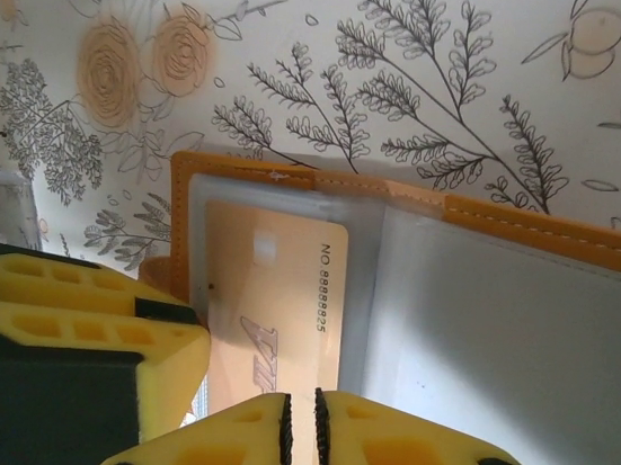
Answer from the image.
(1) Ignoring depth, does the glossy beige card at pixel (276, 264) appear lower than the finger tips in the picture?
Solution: No.
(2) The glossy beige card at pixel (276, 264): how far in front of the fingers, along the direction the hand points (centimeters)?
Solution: 4.3cm ahead.
